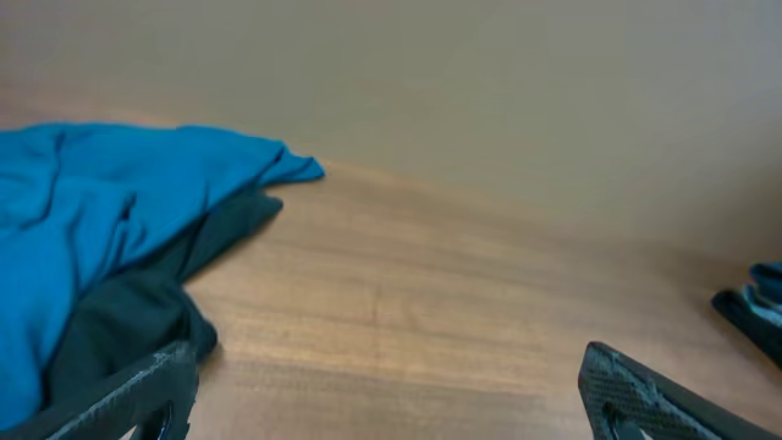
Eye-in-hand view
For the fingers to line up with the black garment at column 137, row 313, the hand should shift sixteen centimetres left.
